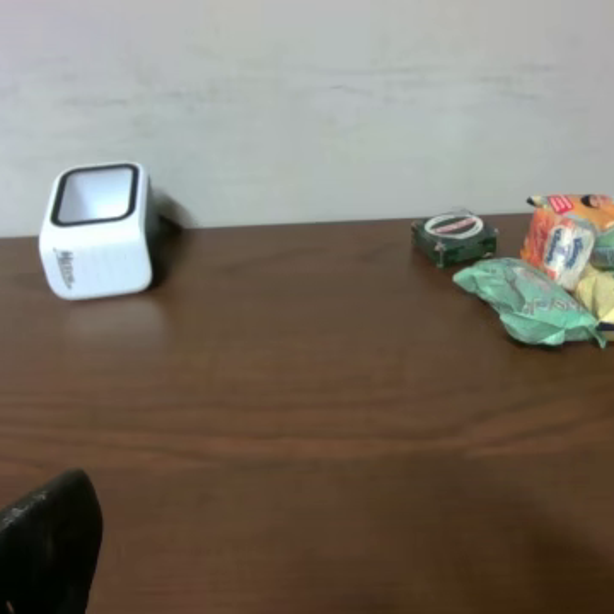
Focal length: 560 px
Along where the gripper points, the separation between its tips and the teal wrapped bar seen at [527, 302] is 0.29m.
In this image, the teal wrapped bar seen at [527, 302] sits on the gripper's right.
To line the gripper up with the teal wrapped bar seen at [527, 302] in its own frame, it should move 0.12m to the right and 0.09m down.
